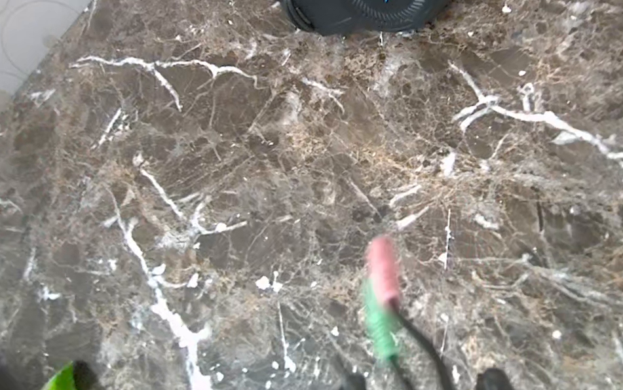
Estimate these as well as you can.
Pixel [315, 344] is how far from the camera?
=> 0.288 m
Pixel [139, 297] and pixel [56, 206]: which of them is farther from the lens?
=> Pixel [56, 206]
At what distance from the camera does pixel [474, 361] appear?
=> 0.230 m
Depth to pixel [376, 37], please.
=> 0.352 m
